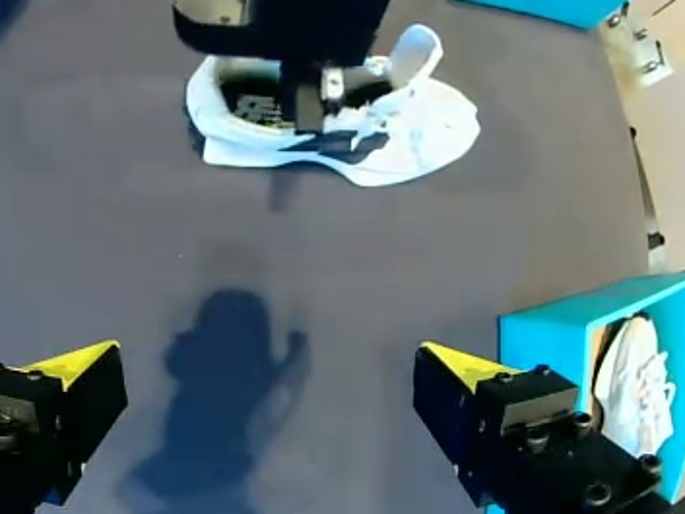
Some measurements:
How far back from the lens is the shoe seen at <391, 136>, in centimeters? About 36.0 cm.
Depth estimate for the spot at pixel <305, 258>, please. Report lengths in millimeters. About 397 mm.
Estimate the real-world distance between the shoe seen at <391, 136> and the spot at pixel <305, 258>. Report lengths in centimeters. About 14.2 cm.
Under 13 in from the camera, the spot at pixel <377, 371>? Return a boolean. False
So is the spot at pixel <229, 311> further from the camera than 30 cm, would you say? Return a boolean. True
